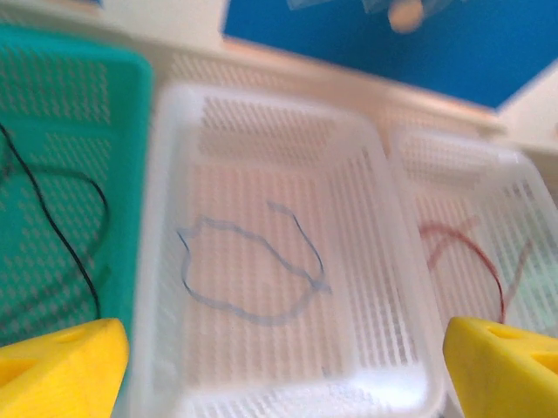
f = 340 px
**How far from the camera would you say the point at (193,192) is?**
Roughly 42.1 cm

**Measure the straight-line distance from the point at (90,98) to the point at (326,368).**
Roughly 40.7 cm

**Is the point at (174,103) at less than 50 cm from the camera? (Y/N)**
Y

